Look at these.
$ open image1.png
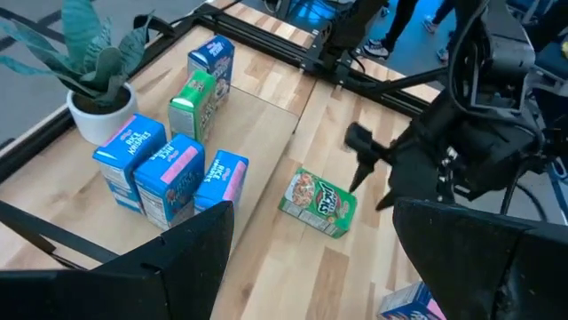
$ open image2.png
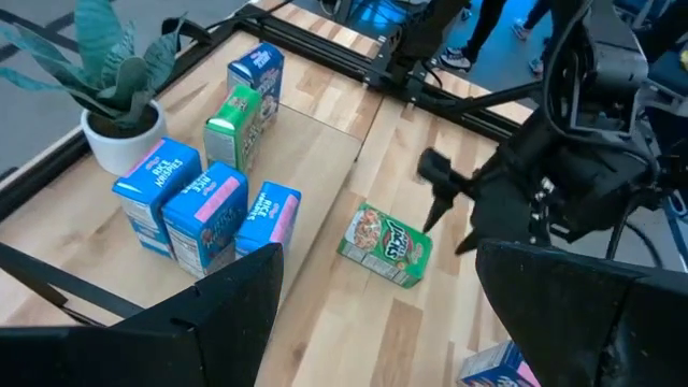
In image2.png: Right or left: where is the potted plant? left
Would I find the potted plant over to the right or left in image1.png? left
